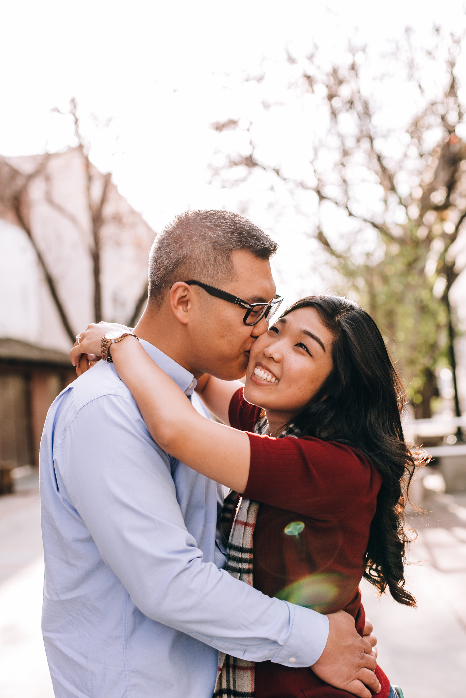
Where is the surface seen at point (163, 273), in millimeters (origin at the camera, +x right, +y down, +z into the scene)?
(-236, -257, 2006)

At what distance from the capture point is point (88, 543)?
158cm

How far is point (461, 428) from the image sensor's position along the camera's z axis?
12732mm

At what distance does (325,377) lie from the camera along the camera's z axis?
2.02m

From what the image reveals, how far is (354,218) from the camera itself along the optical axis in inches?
565

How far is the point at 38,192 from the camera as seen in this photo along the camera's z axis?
21.4m

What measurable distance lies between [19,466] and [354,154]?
41.4ft

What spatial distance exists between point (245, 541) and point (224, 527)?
0.86 feet

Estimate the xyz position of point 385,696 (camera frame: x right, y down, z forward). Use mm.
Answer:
(445, 1020, 1704)

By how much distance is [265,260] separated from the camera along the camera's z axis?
1.99 m

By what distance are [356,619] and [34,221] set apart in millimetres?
22226

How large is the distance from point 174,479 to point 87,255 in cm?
2317

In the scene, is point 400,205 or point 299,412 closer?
point 299,412

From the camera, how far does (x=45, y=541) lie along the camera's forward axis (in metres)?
1.66

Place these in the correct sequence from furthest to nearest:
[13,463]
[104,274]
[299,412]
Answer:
[104,274] → [13,463] → [299,412]

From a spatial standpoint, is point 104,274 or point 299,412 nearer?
point 299,412

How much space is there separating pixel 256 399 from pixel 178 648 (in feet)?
2.65

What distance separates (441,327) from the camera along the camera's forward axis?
54.9 ft

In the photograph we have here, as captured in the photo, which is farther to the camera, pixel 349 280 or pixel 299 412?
pixel 349 280

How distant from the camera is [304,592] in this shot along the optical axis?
167 centimetres

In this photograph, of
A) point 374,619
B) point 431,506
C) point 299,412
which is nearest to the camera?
point 299,412

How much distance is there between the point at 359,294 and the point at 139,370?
39.3 feet

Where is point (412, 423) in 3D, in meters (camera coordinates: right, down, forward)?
(1.15, 0.48, 3.78)
